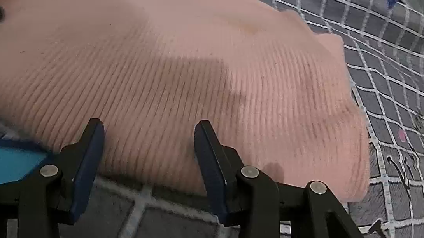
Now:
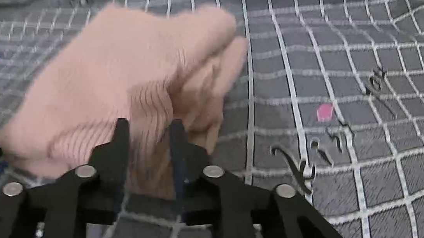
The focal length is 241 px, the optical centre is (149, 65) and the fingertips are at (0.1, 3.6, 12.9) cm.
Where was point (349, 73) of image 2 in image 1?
[405, 108]
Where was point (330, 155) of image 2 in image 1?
[412, 170]
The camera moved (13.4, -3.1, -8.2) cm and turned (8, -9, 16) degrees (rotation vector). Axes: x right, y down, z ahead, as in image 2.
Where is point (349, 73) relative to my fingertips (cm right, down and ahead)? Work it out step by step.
Same point in image 1: (405, 108)
Lens distortion: too large to triangulate
Depth by eye ≈ 19.0 cm
Right of the camera ≈ 21.2 cm
Down from the camera ≈ 0.9 cm
From the fingertips = (right, down, depth) − fingertips = (21.2, 0.9, 19.0) − (0.1, 3.6, 12.9) = (21.1, -2.7, 6.1) cm
If I closed now, would that point be between the fingertips? no
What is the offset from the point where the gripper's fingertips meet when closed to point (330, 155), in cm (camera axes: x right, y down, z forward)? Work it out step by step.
Same point in image 1: (412, 170)
Lens distortion: too large to triangulate
Depth by eye ≈ 12.9 cm
Right of the camera ≈ 13.1 cm
Down from the camera ≈ 6.5 cm
From the fingertips = (right, down, depth) − fingertips = (13.1, 6.5, 12.9) − (0.1, 3.6, 12.9) = (13.0, 2.9, 0.0) cm
If I closed now, would that point be between the fingertips? no
